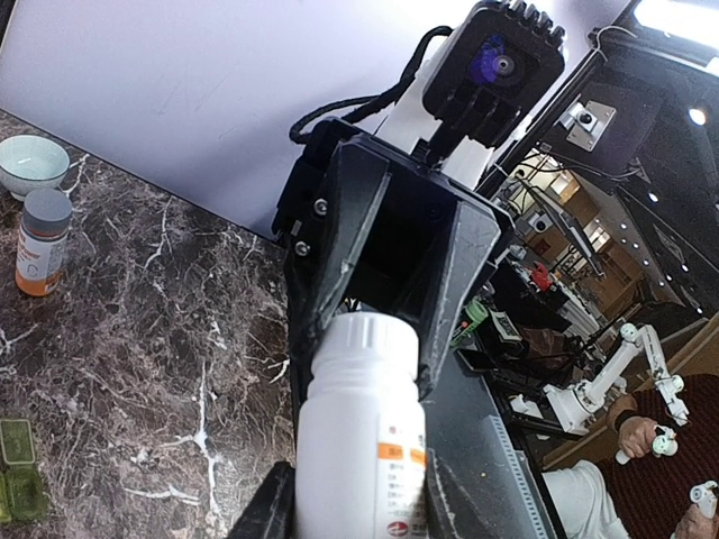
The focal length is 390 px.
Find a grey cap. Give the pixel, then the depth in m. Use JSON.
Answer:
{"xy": [47, 207], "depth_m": 0.280}

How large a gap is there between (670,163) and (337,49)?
15.187 ft

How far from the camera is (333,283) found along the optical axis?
0.106 m

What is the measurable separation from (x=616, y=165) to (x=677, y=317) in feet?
7.642

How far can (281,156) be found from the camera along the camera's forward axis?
2.236ft

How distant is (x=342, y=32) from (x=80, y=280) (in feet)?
1.773

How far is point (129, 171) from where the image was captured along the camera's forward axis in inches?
25.16

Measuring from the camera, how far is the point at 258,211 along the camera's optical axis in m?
0.741

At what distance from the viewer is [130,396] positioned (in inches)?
12.81

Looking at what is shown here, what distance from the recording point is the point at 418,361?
0.105m

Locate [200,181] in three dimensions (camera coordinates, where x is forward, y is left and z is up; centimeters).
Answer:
(68.3, 28.4, 17.0)

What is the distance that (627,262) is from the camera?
4391 millimetres

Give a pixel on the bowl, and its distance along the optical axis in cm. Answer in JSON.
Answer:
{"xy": [30, 163], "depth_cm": 39.1}

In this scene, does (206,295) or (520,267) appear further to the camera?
(520,267)

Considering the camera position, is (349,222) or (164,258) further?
(164,258)

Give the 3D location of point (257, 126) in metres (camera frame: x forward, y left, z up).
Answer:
(0.639, 0.164, 0.257)

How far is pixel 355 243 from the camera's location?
0.116 meters

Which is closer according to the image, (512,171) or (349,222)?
(349,222)

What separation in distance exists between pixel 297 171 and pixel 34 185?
0.409 m
